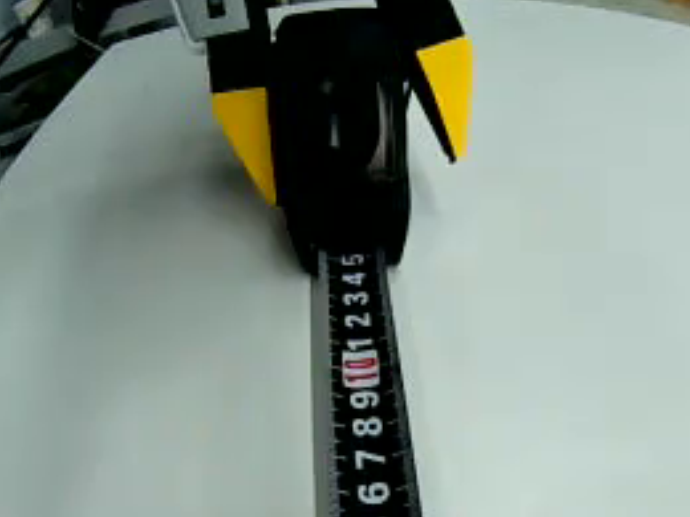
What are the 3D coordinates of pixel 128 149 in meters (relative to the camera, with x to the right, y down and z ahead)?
(-0.125, -0.069, 0.311)

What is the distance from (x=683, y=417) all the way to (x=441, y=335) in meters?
0.087

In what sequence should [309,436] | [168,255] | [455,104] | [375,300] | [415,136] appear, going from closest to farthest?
[309,436] → [375,300] → [455,104] → [168,255] → [415,136]

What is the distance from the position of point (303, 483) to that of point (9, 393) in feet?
0.409

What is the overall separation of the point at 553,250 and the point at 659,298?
47mm

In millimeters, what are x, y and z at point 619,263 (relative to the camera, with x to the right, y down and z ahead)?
(110, -3, 210)

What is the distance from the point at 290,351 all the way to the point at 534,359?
0.267 feet

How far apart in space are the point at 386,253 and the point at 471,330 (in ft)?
0.139

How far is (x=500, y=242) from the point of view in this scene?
0.220 m

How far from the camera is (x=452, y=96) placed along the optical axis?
8.11 inches

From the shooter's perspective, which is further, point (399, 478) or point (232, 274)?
point (232, 274)

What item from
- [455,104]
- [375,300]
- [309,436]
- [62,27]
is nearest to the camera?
[309,436]

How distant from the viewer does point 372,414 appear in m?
0.151

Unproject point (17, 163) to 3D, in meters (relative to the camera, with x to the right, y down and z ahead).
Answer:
(-0.218, -0.079, 0.332)

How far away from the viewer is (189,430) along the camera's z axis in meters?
0.166

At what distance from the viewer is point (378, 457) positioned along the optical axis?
0.140 m

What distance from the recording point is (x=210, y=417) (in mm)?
169

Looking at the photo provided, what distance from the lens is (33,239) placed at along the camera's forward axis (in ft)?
0.845

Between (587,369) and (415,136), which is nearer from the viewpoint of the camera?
(587,369)

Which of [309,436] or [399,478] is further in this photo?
[309,436]

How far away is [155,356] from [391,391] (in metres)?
0.087

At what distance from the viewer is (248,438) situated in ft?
0.531

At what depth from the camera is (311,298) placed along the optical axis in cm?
20.2
